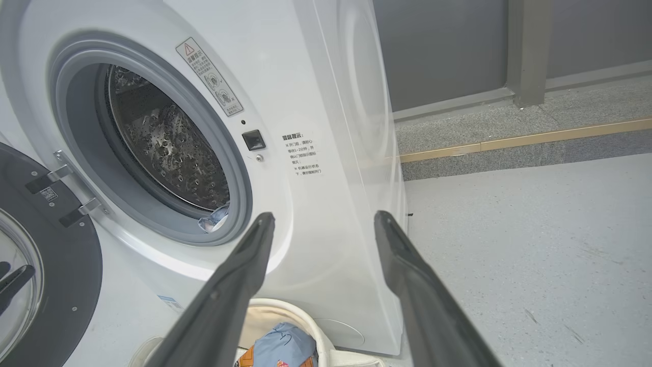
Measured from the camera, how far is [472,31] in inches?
36.86

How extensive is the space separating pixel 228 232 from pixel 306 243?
148 millimetres

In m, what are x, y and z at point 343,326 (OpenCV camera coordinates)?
(0.035, 0.251, 0.432)

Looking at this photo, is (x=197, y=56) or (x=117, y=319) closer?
(x=197, y=56)

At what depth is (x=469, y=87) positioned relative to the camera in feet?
3.413

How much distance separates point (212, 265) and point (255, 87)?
384 mm

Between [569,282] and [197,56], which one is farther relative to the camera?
[569,282]

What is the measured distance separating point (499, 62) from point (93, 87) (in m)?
1.257

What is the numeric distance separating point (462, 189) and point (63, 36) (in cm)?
96.3

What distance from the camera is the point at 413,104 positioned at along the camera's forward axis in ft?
3.639

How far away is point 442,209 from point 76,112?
0.870 m

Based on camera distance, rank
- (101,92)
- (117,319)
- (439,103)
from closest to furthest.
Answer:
(101,92) → (117,319) → (439,103)

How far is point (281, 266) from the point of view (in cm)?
37.8

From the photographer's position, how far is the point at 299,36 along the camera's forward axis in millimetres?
196

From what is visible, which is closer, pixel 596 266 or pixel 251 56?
pixel 251 56

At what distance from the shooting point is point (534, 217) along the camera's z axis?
25.18 inches

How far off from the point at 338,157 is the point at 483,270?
1.726 feet

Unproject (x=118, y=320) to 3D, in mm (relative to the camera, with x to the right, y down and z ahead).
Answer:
(-681, 463, 809)

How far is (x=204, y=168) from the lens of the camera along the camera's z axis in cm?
70.7

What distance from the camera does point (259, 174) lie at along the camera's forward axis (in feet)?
1.024

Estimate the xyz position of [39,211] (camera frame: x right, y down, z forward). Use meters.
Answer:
(-0.457, 0.048, 0.384)

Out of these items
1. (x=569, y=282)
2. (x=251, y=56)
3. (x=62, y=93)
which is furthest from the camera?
(x=569, y=282)

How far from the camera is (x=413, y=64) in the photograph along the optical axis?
3.394 ft
